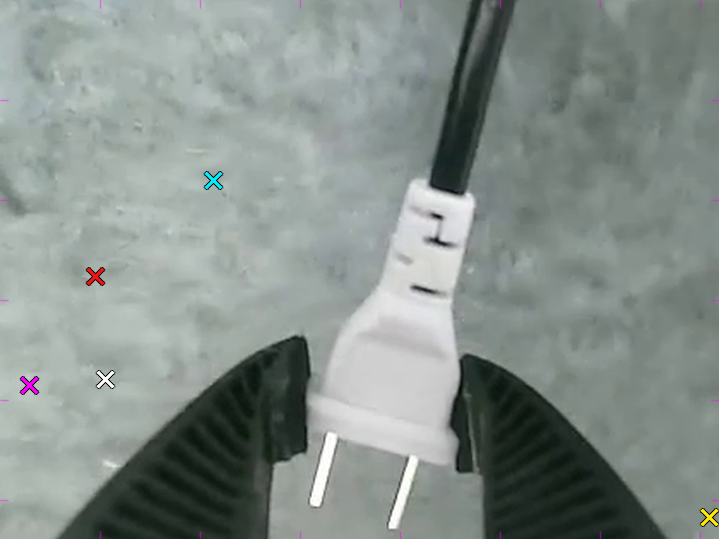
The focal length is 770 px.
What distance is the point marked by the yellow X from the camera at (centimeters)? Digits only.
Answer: 17.7
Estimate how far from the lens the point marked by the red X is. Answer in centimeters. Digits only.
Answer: 16.9
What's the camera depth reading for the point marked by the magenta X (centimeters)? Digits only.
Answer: 18.0
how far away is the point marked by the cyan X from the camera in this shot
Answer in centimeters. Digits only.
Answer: 16.0
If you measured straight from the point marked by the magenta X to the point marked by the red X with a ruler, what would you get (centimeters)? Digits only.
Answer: 3.2
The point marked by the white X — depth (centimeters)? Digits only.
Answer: 17.8
